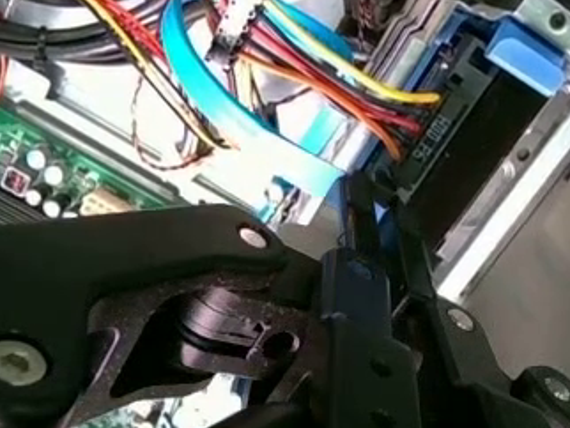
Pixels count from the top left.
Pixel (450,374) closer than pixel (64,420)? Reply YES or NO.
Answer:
NO
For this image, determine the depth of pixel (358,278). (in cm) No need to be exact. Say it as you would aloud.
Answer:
Twelve centimetres
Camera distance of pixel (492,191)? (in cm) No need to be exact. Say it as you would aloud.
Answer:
Sixteen centimetres
